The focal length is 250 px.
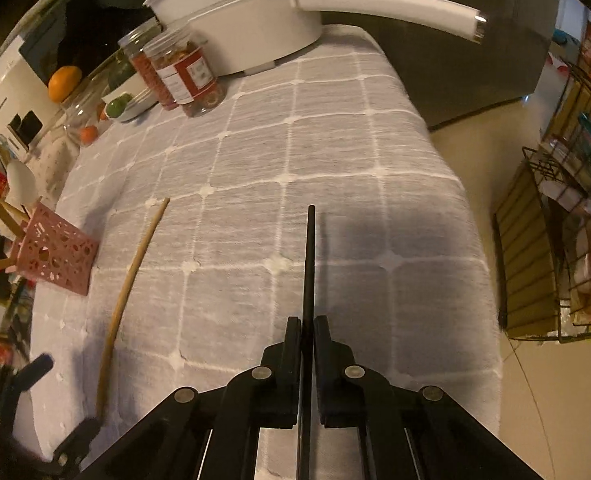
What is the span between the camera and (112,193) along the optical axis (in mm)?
253

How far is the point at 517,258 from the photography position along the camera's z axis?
30.2 centimetres

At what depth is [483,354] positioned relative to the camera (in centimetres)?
10.3

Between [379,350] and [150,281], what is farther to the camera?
[150,281]

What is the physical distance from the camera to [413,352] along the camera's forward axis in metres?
0.117

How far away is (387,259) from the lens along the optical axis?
5.66 inches

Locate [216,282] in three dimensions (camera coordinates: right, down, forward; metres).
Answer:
(-0.055, 0.029, 0.167)

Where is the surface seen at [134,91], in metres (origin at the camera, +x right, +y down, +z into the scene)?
(-0.247, -0.232, 0.275)

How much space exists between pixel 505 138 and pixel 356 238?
0.752m

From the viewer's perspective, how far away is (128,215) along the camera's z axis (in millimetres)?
225

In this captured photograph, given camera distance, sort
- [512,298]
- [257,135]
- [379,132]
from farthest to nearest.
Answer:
[512,298] > [257,135] > [379,132]

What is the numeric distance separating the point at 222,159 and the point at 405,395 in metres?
0.225

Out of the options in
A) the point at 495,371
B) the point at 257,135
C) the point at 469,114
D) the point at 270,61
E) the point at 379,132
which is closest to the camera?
the point at 495,371

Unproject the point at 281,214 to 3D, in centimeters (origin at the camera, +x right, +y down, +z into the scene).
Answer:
(-1.0, -1.8, 17.6)

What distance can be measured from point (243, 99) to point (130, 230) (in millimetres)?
189

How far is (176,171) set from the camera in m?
0.231

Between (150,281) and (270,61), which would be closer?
(150,281)

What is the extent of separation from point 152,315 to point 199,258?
2.41 inches

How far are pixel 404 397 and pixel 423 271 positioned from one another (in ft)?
0.285

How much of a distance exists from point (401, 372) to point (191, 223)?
18.6 centimetres

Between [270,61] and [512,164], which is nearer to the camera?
[270,61]

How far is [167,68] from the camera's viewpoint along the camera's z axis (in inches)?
7.77

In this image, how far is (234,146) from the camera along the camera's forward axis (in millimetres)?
222
